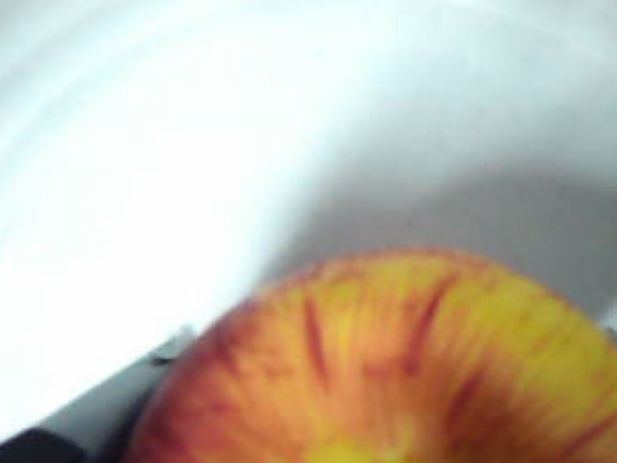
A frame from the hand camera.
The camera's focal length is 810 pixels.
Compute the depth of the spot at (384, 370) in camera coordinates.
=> Around 0.08 meters.
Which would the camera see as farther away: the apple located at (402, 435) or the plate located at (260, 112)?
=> Looks like the plate.
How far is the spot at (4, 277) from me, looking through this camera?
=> It's roughly 0.16 meters from the lens.
